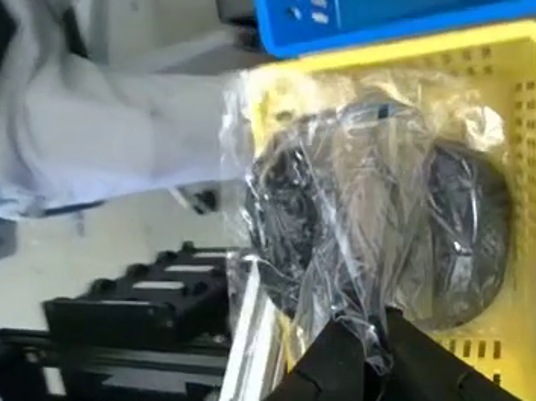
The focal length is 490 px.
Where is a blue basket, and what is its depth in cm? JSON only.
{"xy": [327, 8], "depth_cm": 22.5}
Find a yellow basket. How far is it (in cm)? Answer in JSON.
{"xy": [498, 53], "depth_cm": 17.6}
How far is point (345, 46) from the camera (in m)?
0.181
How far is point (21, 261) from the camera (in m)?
1.549
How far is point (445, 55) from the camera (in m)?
0.176
